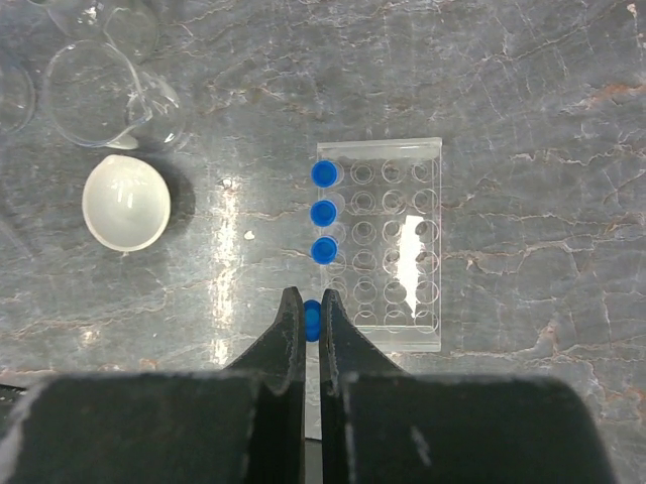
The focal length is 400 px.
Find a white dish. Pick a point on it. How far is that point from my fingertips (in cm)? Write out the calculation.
Where the fingertips would meet: pixel (315, 298), depth ≈ 14.9 cm
White dish: pixel (126, 197), depth ≈ 27.9 cm
Forward = object depth - fingertip depth = 27.9 - 14.9 = 13.0 cm
Right of the fingertips ≈ -13.6 cm
Down from the fingertips ≈ -5.3 cm
Total distance = √(forward² + right² + down²) = √(13.0² + (-13.6)² + (-5.3)²) = 19.5 cm
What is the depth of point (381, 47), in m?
0.26
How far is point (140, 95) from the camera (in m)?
0.23
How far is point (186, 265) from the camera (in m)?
0.29
